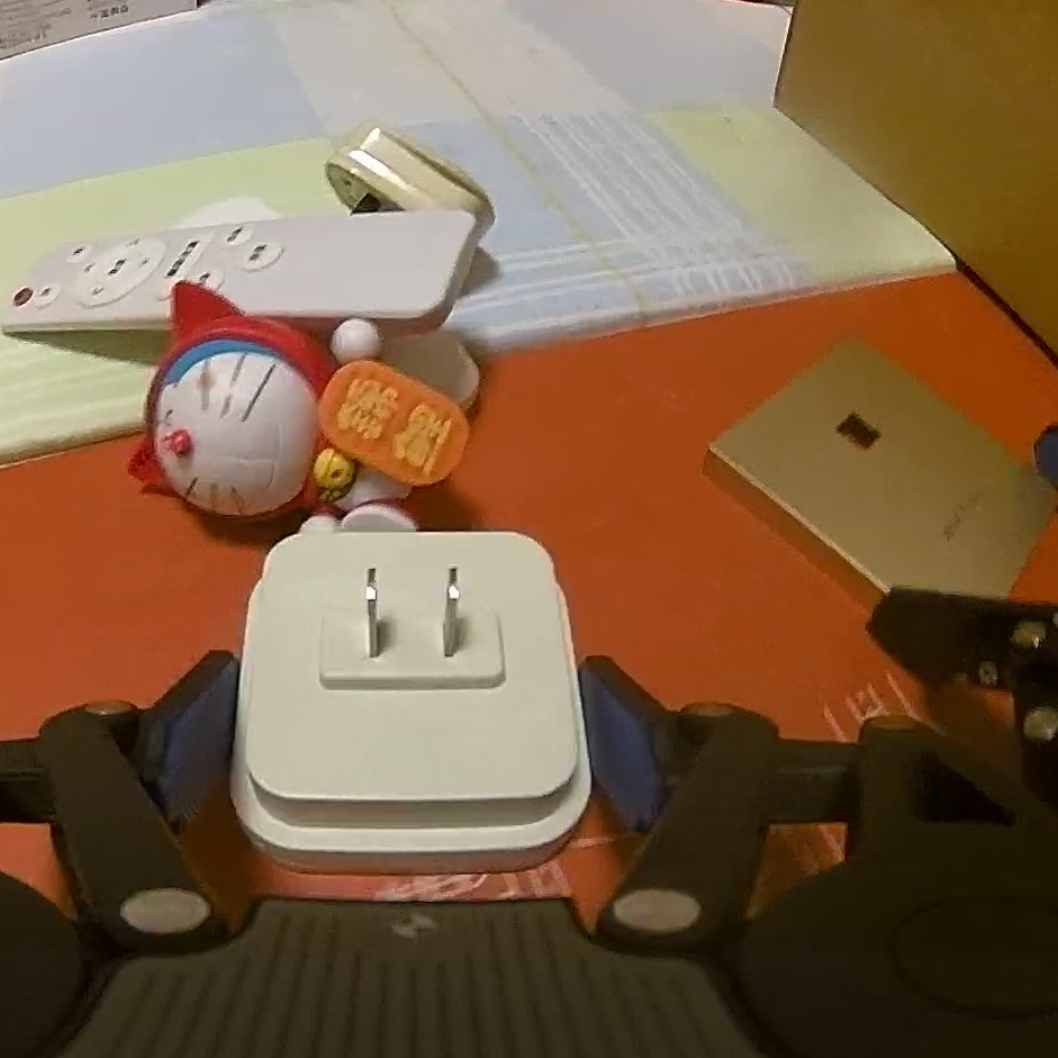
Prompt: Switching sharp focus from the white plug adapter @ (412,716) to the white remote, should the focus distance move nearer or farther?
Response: farther

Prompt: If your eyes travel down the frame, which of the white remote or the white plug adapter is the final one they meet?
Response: the white plug adapter

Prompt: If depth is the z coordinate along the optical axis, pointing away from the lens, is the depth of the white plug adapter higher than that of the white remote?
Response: no

